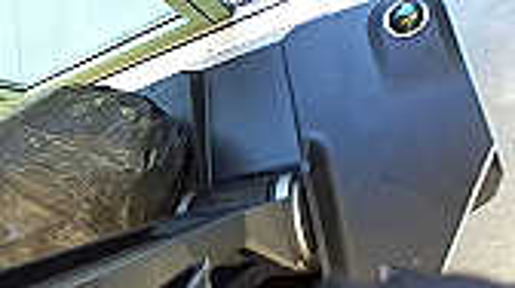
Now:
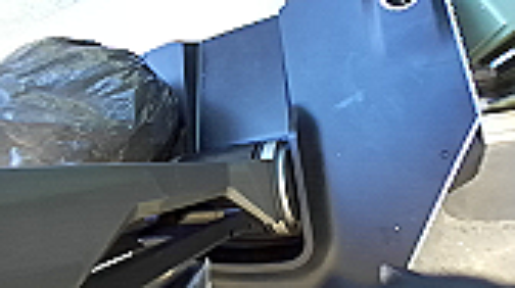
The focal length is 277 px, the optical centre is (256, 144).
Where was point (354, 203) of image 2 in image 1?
[370, 235]
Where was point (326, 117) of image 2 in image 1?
[337, 147]
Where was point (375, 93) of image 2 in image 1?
[385, 121]
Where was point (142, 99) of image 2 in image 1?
[151, 142]
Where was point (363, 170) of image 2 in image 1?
[377, 200]
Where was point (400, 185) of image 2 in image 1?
[416, 215]
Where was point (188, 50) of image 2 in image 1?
[194, 79]
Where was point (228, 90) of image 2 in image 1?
[236, 118]
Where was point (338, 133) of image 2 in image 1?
[350, 163]
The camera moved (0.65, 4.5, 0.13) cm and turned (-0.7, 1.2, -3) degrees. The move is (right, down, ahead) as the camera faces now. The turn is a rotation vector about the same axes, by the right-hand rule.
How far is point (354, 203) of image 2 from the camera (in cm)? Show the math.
Same point in image 1: (370, 235)
Lens distortion: small
Corrected for the turn = (370, 235) rotated by (0.7, -1.2, 3) degrees = (358, 236)
Parallax in y = 236 - 203 = 33 px
Pixels from centre = 236 - 144 = 92 px
Depth = (focal length * move down - pixels from centre * move ahead) / parallax = (277 * 4.5 - 92 * 0.13) / 33 = (1246.5 - 11.96) / 33 = 1234.54 / 33 = 37.4 cm
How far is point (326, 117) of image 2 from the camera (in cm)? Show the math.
Same point in image 1: (337, 147)
Lens distortion: small
Corrected for the turn = (337, 147) rotated by (0.7, -1.2, 3) degrees = (331, 148)
Parallax in y = 148 - 117 = 31 px
Pixels from centre = 148 - 144 = 4 px
Depth = (focal length * move down - pixels from centre * move ahead) / parallax = (277 * 4.5 - 4 * 0.13) / 31 = (1246.5 - 0.52) / 31 = 1245.98 / 31 = 40.2 cm
